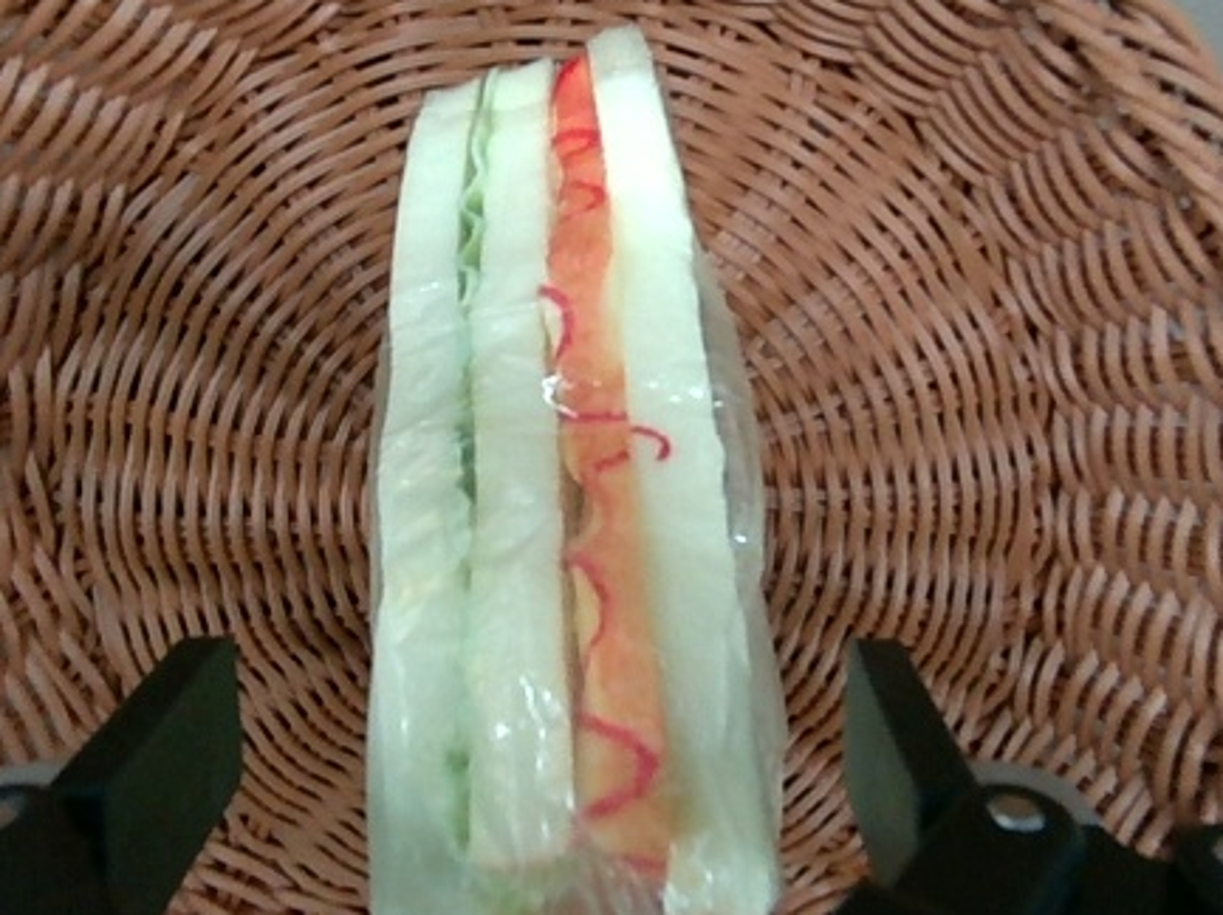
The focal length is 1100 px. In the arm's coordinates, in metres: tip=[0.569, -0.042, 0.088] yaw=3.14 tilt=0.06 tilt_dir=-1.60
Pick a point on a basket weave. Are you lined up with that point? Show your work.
Basket weave: pixel (1074, 326)
Spot straight below the gripper: (550, 664)
Gap right in the image ≈ 0.104 m
Gap up in the image ≈ 0.041 m
Image right, in the arm's axes = (cos(yaw), sin(yaw)) = (cos(3.14), sin(3.14)) = (-1.000, 0.002)
Image up, in the arm's axes = (-sin(yaw), cos(yaw)) = (-0.002, -1.000)
Move = gap right × image right + gap up × image up = 0.104 × (-1.000, 0.002) + 0.041 × (-0.002, -1.000) = (-0.104, -0.041) m
New position = tip + move = (0.569, -0.042) + (-0.104, -0.041) = (0.465, -0.083) m
Length of the move = √((-0.104)² + (-0.041)²) = 0.112 m
Lined up (within 0.02 m)? 0.112 ≥ 0.02, so no
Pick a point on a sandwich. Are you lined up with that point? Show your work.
Sandwich: pixel (569, 523)
Spot straight below the gripper: (550, 664)
Gap right in the image ≈ 0.004 m
Gap up in the image ≈ 0.026 m
Image right, in the arm's axes = (cos(yaw), sin(yaw)) = (cos(3.14), sin(3.14)) = (-1.000, 0.002)
Image up, in the arm's axes = (-sin(yaw), cos(yaw)) = (-0.002, -1.000)
Move = gap right × image right + gap up × image up = 0.004 × (-1.000, 0.002) + 0.026 × (-0.002, -1.000) = (-0.004, -0.026) m
New position = tip + move = (0.569, -0.042) + (-0.004, -0.026) = (0.565, -0.068) m
Length of the move = √((-0.004)² + (-0.026)²) = 0.026 m
Lined up (within 0.02 m)? 0.026 ≥ 0.02, so no
